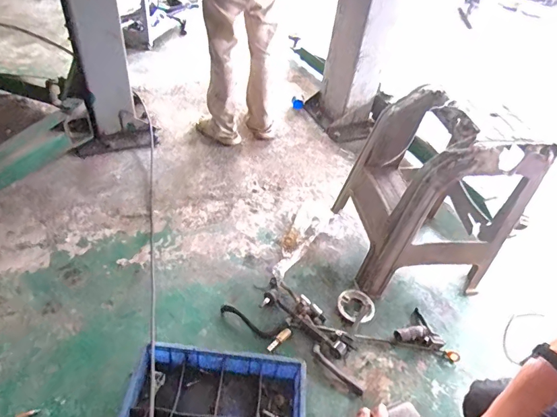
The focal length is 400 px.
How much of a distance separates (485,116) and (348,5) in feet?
3.26

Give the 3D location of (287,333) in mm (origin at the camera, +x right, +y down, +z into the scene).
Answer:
(26, 374, 1182)

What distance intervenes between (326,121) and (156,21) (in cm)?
128.8

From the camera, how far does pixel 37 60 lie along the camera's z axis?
1.97 m

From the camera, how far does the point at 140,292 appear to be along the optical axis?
4.041 ft

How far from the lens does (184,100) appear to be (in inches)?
80.41

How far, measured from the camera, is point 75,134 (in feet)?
5.17

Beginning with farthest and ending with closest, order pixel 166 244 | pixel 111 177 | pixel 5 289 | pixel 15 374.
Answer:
pixel 111 177 > pixel 166 244 > pixel 5 289 > pixel 15 374

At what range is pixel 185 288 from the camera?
1270 millimetres

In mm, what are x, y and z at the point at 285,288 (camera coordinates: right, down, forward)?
(24, 259, 1288)

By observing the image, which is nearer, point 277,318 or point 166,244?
point 277,318

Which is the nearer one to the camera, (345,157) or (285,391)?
(285,391)

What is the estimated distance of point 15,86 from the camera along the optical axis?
164.3cm

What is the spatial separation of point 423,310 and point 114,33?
152.9 cm

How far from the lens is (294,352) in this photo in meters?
1.19

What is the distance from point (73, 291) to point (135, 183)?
50.4cm

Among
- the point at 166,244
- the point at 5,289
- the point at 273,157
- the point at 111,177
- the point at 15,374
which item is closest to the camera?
the point at 15,374

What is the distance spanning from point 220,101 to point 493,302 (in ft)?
4.32

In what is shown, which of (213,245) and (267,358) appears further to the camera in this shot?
(213,245)

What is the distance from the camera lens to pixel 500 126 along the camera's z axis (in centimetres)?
110.0

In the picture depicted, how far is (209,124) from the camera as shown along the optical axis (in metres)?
1.79

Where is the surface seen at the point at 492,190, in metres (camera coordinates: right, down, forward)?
(0.857, -0.074, 1.608)

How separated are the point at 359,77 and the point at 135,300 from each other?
1.42 meters
